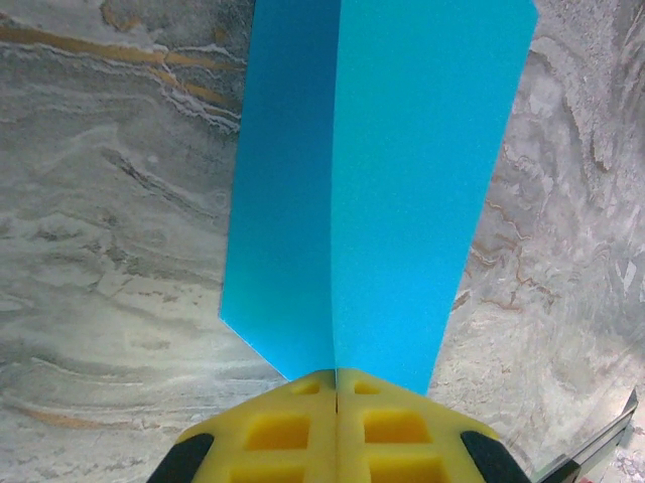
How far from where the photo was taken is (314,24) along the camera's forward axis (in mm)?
85

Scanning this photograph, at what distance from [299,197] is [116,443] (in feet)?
0.25

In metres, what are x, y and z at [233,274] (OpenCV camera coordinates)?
(-0.023, 0.008, 0.098)

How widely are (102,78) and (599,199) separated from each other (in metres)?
0.25

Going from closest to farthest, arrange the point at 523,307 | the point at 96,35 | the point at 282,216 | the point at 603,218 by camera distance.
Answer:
the point at 96,35 < the point at 282,216 < the point at 523,307 < the point at 603,218

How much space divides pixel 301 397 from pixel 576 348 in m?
0.30

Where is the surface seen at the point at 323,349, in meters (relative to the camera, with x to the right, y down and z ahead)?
(-0.001, 0.027, 0.099)

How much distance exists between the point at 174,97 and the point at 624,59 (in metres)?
0.21

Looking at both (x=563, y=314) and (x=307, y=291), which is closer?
(x=307, y=291)

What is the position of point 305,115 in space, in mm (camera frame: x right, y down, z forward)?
(-5, -29, 89)

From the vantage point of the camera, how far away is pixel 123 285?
0.09m

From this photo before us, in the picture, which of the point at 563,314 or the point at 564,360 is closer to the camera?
the point at 563,314

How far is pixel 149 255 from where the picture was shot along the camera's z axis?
0.282 ft

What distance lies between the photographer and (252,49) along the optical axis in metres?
0.08

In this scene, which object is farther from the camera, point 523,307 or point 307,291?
point 523,307

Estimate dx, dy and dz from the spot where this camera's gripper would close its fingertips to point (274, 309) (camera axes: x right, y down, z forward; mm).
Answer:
(-14, -18, 6)

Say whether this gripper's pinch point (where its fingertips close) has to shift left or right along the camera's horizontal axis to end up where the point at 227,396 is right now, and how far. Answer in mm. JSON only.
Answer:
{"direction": "left", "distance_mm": 30}

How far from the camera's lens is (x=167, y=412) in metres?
0.10

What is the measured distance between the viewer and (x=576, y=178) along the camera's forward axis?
0.651ft

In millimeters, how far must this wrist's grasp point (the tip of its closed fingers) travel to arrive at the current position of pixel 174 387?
41

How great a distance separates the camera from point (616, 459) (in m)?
0.57

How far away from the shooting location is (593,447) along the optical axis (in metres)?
0.47

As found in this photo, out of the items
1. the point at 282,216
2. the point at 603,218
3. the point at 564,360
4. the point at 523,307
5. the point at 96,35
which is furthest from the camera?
the point at 564,360

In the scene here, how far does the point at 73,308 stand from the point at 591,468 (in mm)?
627

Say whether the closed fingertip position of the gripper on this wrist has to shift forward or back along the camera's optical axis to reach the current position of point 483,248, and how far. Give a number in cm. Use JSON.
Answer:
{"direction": "forward", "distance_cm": 7.4}

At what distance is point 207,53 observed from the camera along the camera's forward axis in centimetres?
7.9
